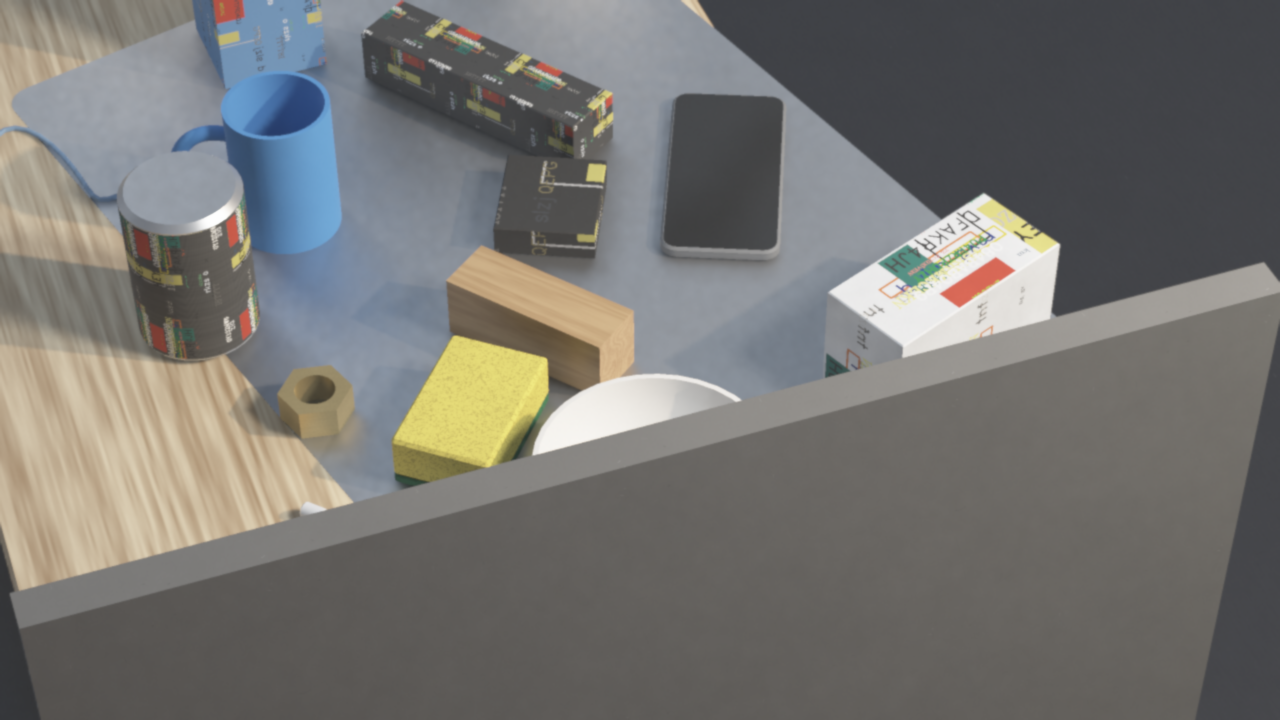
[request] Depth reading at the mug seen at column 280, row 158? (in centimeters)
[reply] 174
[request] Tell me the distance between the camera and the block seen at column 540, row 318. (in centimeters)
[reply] 169
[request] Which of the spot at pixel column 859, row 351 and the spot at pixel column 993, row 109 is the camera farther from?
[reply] spot at pixel column 993, row 109
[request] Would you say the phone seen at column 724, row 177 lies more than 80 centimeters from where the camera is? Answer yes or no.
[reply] Yes.
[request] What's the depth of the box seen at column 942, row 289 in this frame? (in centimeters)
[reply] 165
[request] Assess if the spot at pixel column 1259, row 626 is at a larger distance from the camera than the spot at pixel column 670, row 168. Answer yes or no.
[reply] Yes.
